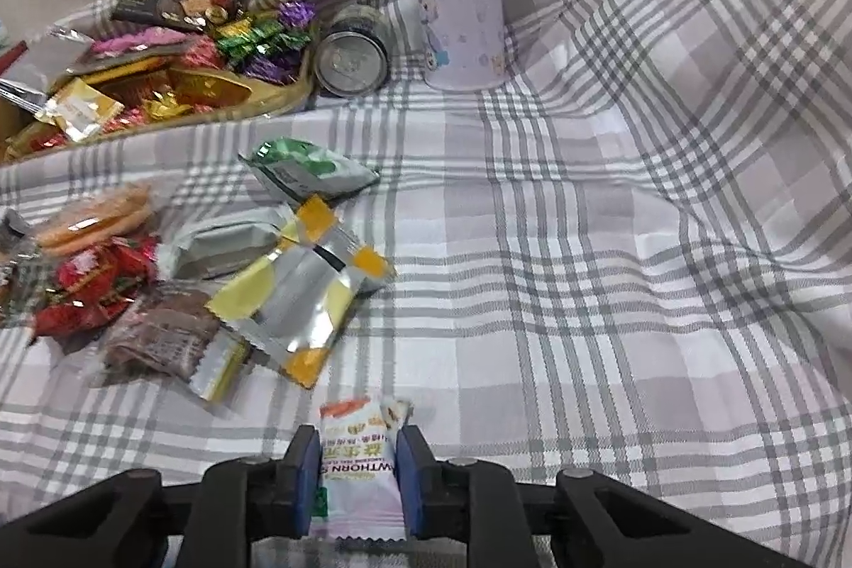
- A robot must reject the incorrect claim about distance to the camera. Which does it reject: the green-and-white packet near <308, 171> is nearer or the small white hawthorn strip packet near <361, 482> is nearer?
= the green-and-white packet is nearer
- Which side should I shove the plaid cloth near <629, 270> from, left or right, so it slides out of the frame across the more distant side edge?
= right
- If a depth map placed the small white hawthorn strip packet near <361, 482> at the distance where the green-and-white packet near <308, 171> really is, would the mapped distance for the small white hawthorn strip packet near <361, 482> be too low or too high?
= too high
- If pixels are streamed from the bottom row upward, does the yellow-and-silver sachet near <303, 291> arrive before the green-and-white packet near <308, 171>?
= yes
